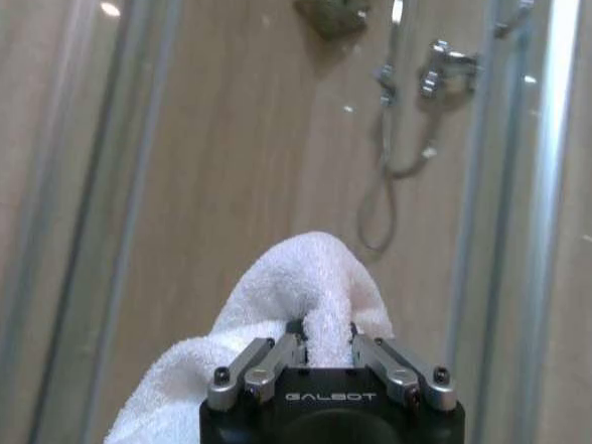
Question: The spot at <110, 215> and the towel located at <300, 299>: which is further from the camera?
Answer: The spot at <110, 215> is the more distant one.

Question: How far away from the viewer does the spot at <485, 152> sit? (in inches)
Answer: Close to 37.5 in.

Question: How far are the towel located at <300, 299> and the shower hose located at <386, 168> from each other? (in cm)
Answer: Somewhere around 100.7 cm.

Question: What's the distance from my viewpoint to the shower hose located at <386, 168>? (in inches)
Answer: Maybe 45.6 in.

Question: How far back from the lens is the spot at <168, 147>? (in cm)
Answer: Maybe 100.6 cm.

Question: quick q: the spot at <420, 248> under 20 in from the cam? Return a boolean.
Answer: False

